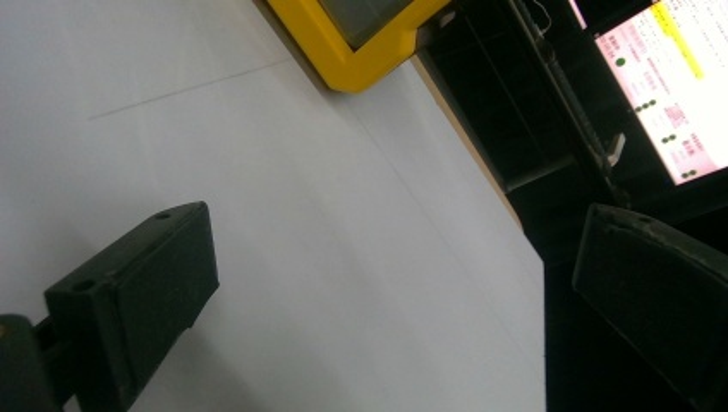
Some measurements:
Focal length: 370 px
> Based on this photo, what's the distance between the lit screen near (670, 78) and the point at (370, 112)?
155.3 centimeters
> Based on this photo, what's the distance between the point at (539, 174) and the point at (227, 105)?
153.2 centimeters
> Based on this photo, what's the distance between the point at (503, 93) and the point at (632, 304)?
164.9 centimeters
> Based on this photo, what's the distance between the point at (620, 95) and the point at (72, 309)?
172.4 centimeters
> Quick one: depth of the lit screen near (670, 78)?
129.5 centimeters
> Who is nearer to the camera, the point at (620, 95) or the point at (227, 105)?
the point at (227, 105)
> which of the point at (72, 309) and the point at (539, 174) does the camera see from farther away
the point at (539, 174)
> Say the depth of the point at (370, 112).
23.8 centimeters
